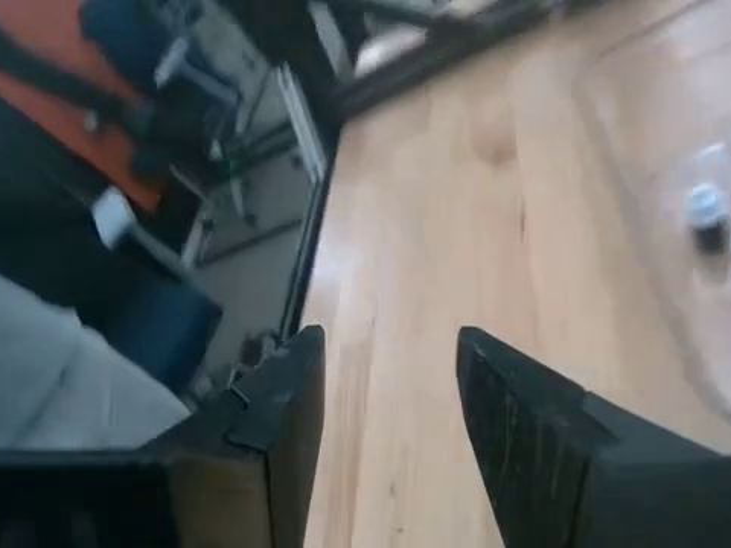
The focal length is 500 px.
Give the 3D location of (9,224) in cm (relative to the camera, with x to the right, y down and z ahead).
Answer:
(-92.3, -12.8, 123.7)

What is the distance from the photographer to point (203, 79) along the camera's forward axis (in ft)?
7.45

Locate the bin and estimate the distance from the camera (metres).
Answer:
(718,335), 0.285 metres

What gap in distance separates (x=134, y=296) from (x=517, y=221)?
1341 mm

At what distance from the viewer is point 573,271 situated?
14.17 inches

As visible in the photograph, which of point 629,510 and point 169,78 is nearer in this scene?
point 629,510

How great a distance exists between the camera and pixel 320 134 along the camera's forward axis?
681mm

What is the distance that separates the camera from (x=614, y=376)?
30.3cm

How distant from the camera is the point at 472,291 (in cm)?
40.1

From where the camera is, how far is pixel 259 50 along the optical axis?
2.062 feet

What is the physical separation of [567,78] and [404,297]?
0.27 m

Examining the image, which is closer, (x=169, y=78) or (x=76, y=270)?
(x=76, y=270)

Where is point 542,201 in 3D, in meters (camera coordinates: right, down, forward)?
(0.147, -0.060, 0.413)

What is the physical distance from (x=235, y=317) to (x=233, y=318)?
11 mm

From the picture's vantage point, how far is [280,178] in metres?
2.71

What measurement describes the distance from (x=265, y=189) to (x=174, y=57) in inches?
32.35

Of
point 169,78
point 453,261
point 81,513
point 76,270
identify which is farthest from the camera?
point 169,78

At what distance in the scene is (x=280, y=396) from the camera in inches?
2.73
